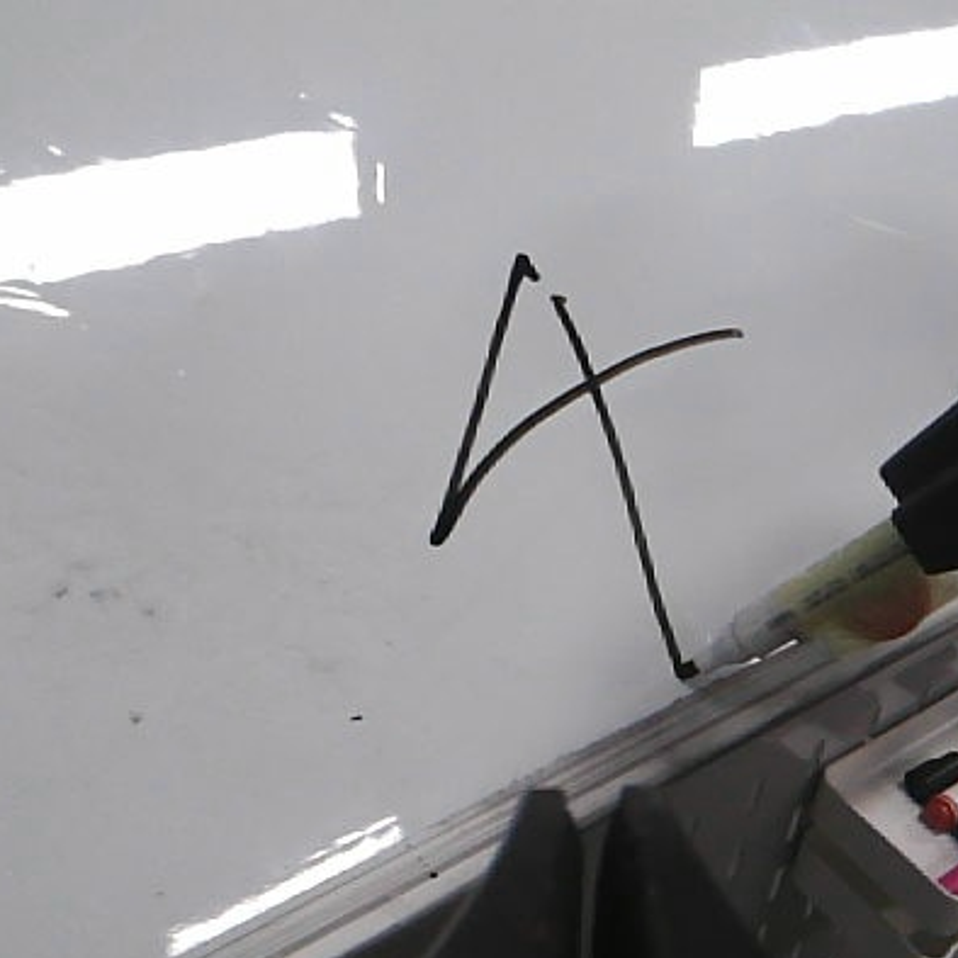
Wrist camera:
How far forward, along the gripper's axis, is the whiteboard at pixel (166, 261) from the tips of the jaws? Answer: About 22.1 cm.
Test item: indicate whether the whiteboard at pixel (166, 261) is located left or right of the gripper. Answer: Easy: left.
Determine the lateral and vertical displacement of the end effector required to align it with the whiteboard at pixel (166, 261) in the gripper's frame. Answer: The gripper should go 10.8 cm to the left and 2.9 cm up.
